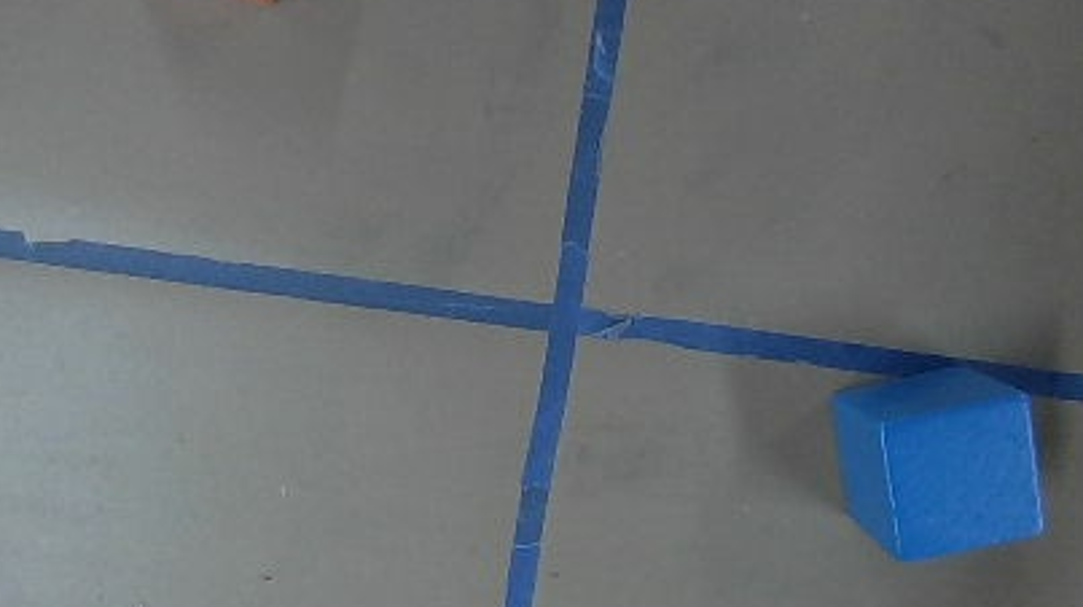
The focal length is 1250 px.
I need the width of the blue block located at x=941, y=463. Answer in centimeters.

6 cm

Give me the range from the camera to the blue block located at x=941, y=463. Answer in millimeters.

402 mm

